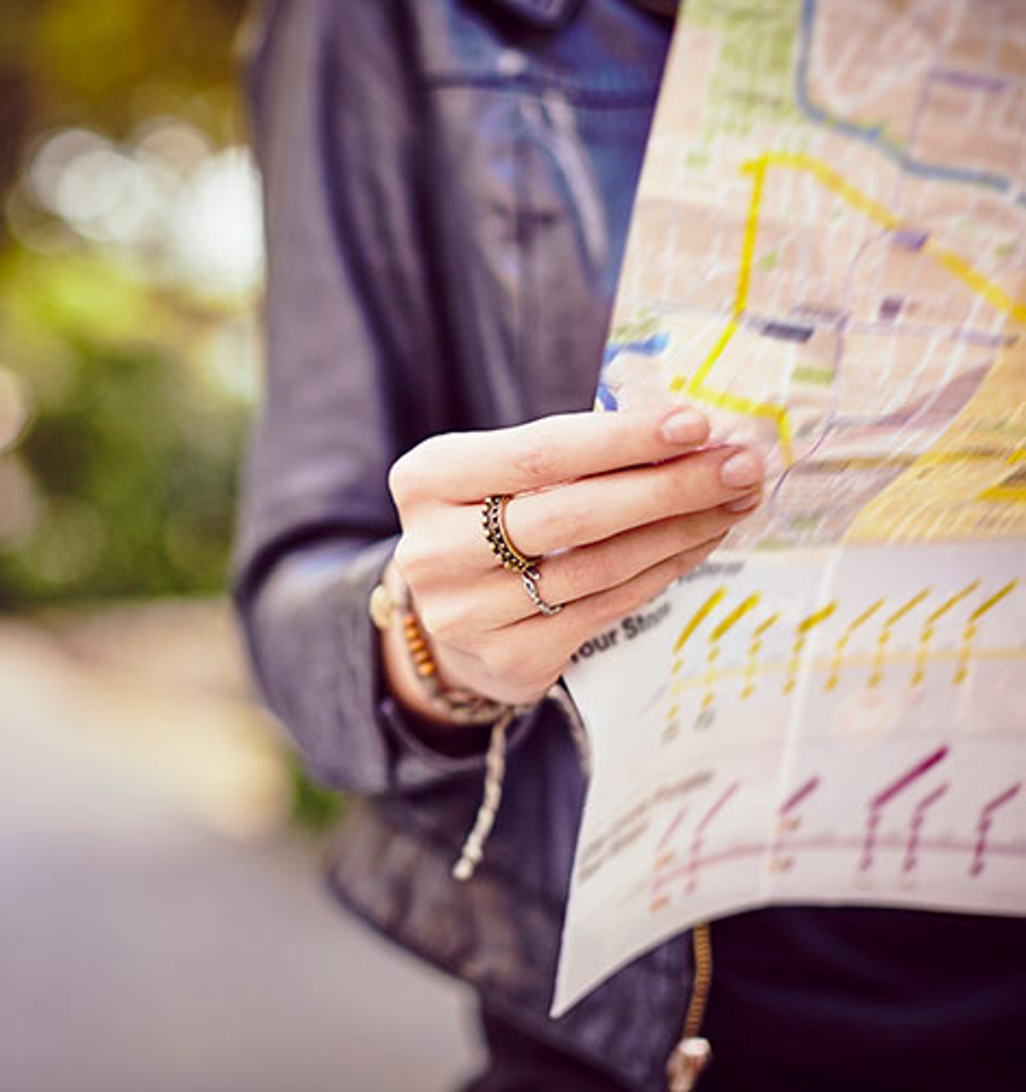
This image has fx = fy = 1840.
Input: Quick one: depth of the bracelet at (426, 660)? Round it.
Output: Roughly 20 inches from the viewpoint.
